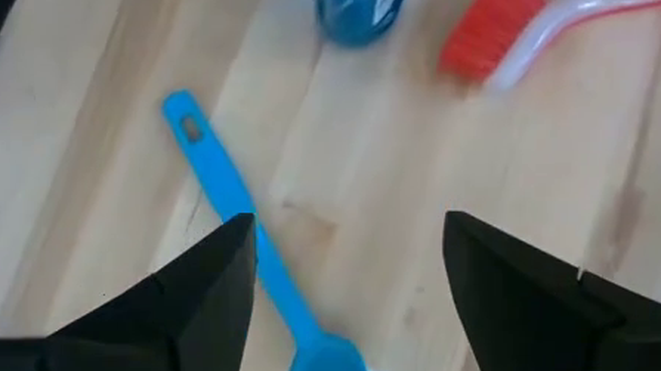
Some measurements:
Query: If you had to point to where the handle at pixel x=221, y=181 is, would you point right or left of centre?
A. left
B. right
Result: A
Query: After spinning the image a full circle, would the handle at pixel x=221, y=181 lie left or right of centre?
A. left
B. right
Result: A
